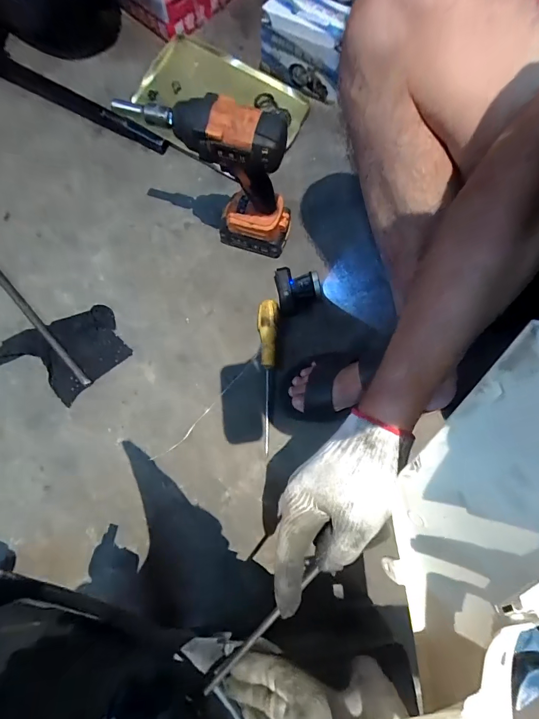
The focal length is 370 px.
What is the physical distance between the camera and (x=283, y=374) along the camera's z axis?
58.9 cm

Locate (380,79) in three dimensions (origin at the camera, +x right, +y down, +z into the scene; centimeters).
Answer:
(9.3, -23.6, 31.2)

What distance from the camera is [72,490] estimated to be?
1.877 feet

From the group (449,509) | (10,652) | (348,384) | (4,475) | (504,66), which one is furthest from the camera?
(4,475)

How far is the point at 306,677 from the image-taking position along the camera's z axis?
28.7 cm

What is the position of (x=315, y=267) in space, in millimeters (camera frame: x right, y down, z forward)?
(81, -162, 650)

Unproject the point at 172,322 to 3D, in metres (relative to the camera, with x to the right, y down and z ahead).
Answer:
(-0.164, -0.064, 0.628)

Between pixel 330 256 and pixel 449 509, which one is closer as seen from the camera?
pixel 449 509

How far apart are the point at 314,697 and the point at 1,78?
1.100 metres

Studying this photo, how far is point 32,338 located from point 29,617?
55.0 cm

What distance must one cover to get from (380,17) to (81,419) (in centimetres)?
61.5

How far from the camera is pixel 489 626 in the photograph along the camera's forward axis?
22.0 cm

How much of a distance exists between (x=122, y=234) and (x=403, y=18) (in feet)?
1.688

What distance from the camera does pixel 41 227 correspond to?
2.151 feet

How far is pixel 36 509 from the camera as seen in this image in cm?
56.6

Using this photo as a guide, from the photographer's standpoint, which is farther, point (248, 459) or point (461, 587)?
point (248, 459)

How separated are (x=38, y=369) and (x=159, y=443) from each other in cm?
23.9

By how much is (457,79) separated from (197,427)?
20.11 inches

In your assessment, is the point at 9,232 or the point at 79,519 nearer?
the point at 79,519

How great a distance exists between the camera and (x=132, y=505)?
57.0 centimetres

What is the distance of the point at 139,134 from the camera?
2.248ft

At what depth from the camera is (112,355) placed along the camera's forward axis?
0.614 meters

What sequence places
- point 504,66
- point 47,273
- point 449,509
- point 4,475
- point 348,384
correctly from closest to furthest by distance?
point 449,509 → point 504,66 → point 348,384 → point 4,475 → point 47,273
